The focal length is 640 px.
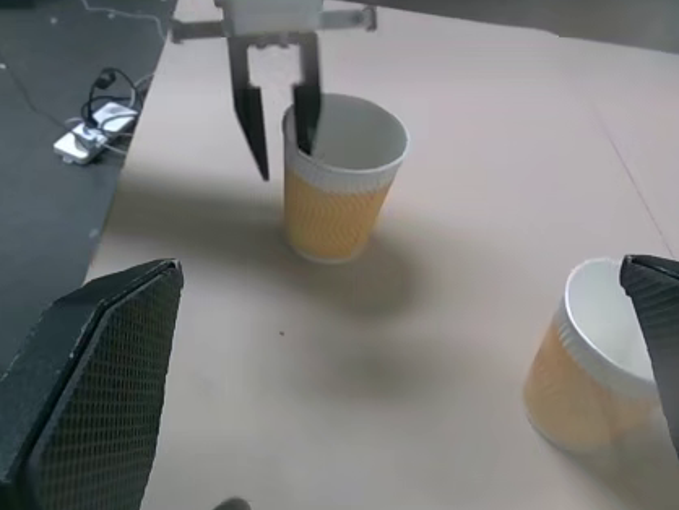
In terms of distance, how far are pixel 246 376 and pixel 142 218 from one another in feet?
0.421

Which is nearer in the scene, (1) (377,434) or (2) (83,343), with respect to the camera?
(2) (83,343)

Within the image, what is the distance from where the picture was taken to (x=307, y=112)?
0.334 metres

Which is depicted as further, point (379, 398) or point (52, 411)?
point (379, 398)

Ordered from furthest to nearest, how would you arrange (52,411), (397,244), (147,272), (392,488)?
(397,244)
(392,488)
(147,272)
(52,411)

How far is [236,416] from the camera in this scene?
31.3cm

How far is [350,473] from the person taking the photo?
0.987 feet

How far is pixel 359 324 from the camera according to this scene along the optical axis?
0.366 m

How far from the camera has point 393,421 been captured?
12.84 inches

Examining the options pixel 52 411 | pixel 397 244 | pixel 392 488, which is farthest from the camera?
pixel 397 244

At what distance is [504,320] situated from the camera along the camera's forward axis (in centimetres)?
38.8

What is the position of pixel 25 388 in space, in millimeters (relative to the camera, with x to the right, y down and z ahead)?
(-32, 13, 65)

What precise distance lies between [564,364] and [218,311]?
18.1 centimetres

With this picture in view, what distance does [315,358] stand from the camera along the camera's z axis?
0.345 meters

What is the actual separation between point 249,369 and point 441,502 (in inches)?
4.44

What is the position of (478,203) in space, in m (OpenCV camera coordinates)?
(0.101, -0.038, 0.464)

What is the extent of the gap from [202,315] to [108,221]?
9.3 centimetres

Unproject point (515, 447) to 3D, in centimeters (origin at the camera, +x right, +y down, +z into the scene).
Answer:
(8.8, 9.6, 32.5)

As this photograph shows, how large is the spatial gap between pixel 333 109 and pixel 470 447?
0.203 m

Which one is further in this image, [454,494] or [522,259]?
[522,259]

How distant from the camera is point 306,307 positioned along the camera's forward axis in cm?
36.8

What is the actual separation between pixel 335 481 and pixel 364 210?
14.6cm

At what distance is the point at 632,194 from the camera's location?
20.37 inches
